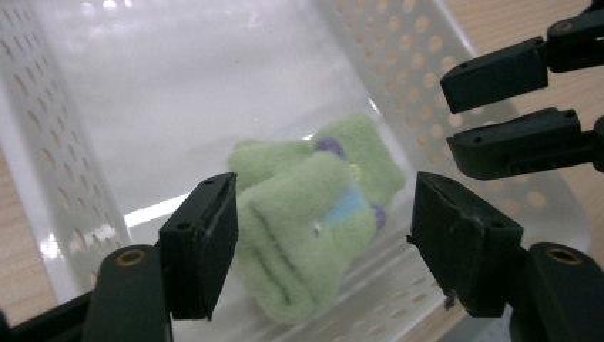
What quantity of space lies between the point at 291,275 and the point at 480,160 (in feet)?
0.30

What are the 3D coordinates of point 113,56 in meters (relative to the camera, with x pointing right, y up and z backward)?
(-0.119, 0.073, -0.194)

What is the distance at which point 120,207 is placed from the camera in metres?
0.17

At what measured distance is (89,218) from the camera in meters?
0.12

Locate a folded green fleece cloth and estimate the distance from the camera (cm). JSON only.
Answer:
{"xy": [306, 214], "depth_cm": 14.1}

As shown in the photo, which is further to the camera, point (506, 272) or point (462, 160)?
point (462, 160)

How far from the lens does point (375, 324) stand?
0.17 meters

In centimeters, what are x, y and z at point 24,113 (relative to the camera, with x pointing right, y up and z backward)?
(-9.9, 2.1, -11.0)

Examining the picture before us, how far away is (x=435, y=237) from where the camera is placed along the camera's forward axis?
0.08 metres

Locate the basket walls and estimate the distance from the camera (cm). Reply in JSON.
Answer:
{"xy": [398, 43], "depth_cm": 20.8}

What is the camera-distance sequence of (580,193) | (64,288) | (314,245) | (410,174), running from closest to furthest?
(64,288)
(314,245)
(410,174)
(580,193)

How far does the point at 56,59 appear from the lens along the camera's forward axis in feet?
0.60

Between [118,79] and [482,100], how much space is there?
20.4 centimetres

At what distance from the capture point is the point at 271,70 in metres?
0.23

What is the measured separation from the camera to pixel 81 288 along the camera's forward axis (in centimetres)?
9.2

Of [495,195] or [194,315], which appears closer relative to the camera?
[194,315]

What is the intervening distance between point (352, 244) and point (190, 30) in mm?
182

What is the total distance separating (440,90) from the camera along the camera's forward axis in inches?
7.65
